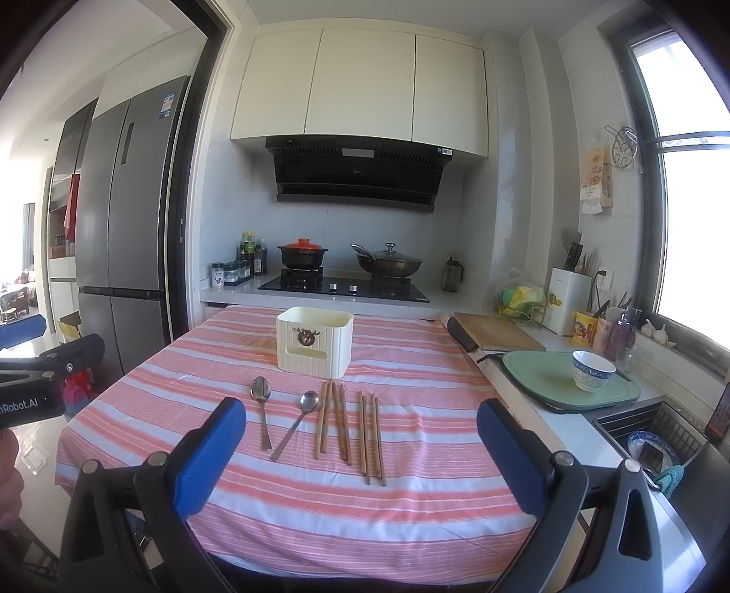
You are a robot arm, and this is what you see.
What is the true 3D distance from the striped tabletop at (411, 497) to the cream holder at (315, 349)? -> The distance from the striped tabletop at (411, 497) to the cream holder at (315, 349) is 38 cm.
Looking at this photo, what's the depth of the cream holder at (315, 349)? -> From where the picture was taken, the cream holder at (315, 349) is about 60 cm away.
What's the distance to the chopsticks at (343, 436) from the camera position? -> Looking through the camera, the chopsticks at (343, 436) is about 44 cm away.
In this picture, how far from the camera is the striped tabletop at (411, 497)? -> In camera coordinates, the striped tabletop at (411, 497) has a depth of 31 cm.
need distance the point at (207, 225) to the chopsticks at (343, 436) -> The direct distance between the point at (207, 225) and the chopsticks at (343, 436) works out to 109 cm.
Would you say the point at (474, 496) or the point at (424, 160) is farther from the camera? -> As for the point at (474, 496) and the point at (424, 160), the farther away is the point at (424, 160).
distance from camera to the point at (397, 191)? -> The point at (397, 191) has a depth from the camera of 141 cm.
